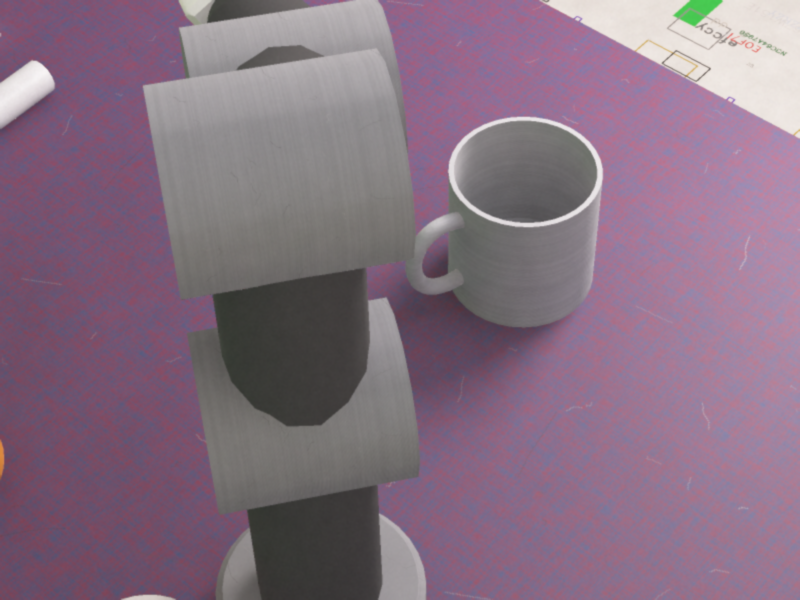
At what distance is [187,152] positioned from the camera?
2.084ft

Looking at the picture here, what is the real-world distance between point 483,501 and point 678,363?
15.4cm

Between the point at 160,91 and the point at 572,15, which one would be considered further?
the point at 572,15

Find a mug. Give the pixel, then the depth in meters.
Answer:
(514, 254), 1.016 meters

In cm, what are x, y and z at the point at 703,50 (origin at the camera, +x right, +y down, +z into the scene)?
(44.1, -36.3, 253.8)

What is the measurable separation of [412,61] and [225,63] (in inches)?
18.52

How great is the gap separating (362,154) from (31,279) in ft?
1.668

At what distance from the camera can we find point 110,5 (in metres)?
1.268

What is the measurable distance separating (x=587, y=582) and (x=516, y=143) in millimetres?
278

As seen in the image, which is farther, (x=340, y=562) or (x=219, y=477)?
(x=340, y=562)

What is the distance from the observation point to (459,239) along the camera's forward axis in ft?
3.406

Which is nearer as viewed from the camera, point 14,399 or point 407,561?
point 407,561

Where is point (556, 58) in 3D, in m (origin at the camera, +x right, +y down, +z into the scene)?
(0.110, -0.169, 1.222)

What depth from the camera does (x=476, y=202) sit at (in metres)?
1.094

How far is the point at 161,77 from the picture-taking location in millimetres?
1217

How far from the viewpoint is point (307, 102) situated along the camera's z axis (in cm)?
64.5

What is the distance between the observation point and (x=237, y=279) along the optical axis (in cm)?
66.0

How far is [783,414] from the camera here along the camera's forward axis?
1020 millimetres
